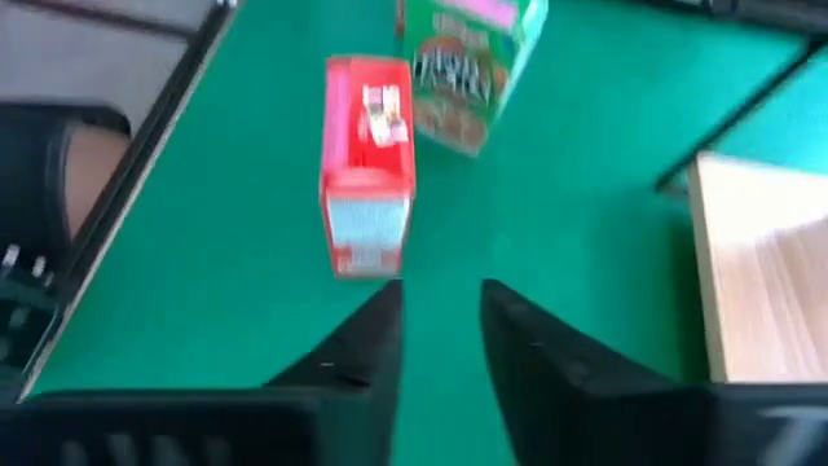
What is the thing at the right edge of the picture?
A light wooden board or box
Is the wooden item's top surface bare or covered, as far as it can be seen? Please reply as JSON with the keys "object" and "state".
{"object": "wooden item", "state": "bare"}
How far is the green cereal box at (467, 52) beyond where the jaws currently end, along the gripper axis in inches?
About 6.9 in.
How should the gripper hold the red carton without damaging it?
Gently, by its sides, without crushing
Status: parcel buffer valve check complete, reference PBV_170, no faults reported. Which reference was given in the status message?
The reference given was PBV_170.
